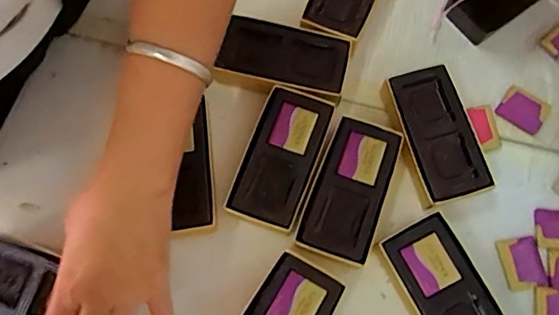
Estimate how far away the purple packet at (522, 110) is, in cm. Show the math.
Edge pixels: (501, 98), (543, 122)
Actual size ≈ 4.3 cm
Size in the image = √((543 - 501)² + (122 - 98)²) = 48 px
Focal length ≈ 480 px
Distance from the camera = focal length × actual size / size in the image = 480 × 4.3 / 48 = 43.0 cm
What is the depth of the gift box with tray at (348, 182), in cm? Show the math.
Edge pixels: (372, 123), (327, 256)
Actual size ≈ 11.5 cm
Size in the image = √((372 - 327)² + (256 - 123)²) = 140 px
Distance from the camera = focal length × actual size / size in the image = 480 × 11.5 / 140 = 39.4 cm
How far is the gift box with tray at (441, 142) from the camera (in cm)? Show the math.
Edge pixels: (414, 70), (464, 196)
Actual size ≈ 11.4 cm
Size in the image = √((464 - 414)² + (196 - 70)²) = 136 px
Distance from the camera = focal length × actual size / size in the image = 480 × 11.4 / 136 = 40.2 cm
